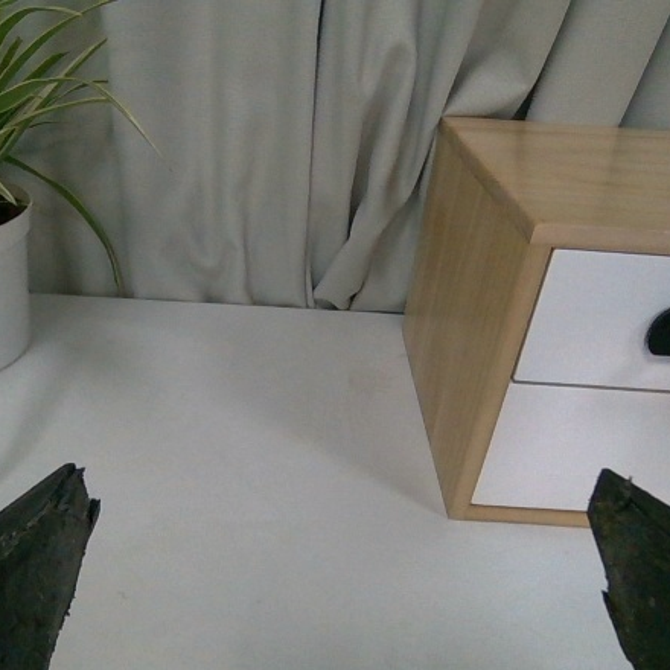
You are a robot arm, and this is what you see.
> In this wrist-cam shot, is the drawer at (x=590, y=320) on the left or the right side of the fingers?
right
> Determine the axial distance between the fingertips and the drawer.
20.6 centimetres
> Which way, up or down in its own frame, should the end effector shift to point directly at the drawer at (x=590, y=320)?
down
